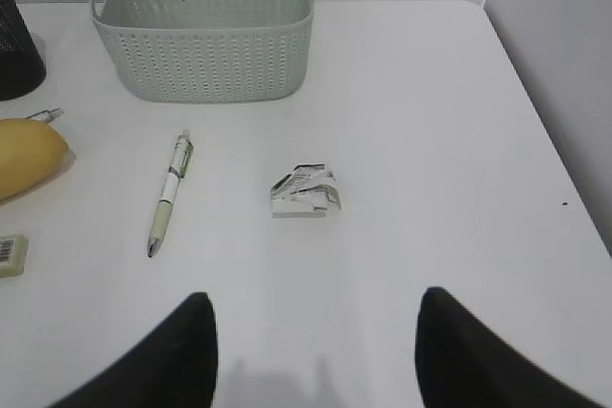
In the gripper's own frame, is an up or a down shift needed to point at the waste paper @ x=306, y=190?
down
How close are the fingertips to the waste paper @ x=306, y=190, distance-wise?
31.8 centimetres
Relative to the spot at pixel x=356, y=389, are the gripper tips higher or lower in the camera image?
higher
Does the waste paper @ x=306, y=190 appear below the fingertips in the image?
no
